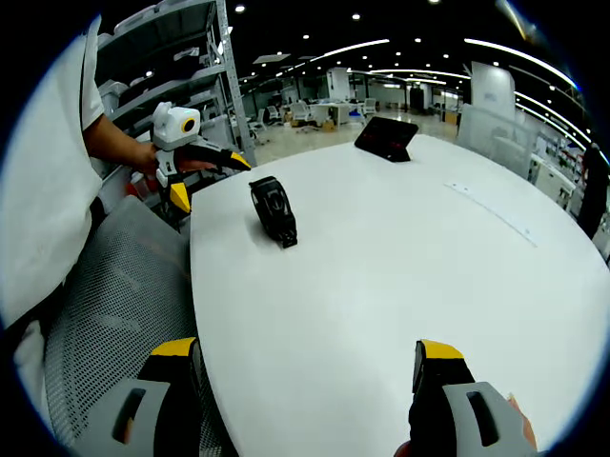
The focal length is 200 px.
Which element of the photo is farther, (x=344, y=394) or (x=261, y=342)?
(x=261, y=342)

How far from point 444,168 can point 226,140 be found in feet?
4.172

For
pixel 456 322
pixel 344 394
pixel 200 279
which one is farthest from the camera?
pixel 200 279

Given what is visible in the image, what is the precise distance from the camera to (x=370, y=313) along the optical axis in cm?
19.9

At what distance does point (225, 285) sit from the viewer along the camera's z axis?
10.37 inches

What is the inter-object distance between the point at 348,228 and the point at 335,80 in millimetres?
6209

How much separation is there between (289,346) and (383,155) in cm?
58.0

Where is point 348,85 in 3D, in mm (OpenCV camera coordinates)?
(1199, -4578, 4510)

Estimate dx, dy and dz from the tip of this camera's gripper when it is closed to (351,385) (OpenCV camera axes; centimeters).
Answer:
(3.6, 6.8, 2.0)

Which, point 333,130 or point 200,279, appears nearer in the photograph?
point 200,279

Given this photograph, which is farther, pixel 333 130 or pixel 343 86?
pixel 343 86

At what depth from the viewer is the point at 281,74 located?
4543mm

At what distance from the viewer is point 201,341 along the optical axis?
19.7 centimetres

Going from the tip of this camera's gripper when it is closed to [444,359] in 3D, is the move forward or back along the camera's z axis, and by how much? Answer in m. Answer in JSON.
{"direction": "back", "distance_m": 0.054}

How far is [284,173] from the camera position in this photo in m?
0.538

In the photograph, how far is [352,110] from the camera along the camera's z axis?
13.069 ft

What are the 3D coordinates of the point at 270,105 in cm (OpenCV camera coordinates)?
(-109.8, -404.3, 491.9)

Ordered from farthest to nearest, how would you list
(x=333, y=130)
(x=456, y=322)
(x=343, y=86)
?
1. (x=343, y=86)
2. (x=333, y=130)
3. (x=456, y=322)

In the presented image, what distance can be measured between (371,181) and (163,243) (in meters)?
0.447

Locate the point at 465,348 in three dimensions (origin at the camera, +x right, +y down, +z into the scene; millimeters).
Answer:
(165, 112, 140)

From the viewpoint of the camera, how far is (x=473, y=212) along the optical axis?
29.2 cm

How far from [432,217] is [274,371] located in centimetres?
32.7

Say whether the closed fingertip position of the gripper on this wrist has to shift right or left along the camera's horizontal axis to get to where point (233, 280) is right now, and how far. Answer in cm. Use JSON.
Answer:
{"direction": "left", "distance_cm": 10.9}

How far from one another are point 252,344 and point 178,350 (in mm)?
120

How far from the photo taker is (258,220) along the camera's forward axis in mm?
378

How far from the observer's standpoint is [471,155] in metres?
0.549

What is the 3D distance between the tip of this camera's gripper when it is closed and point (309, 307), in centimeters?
9.2
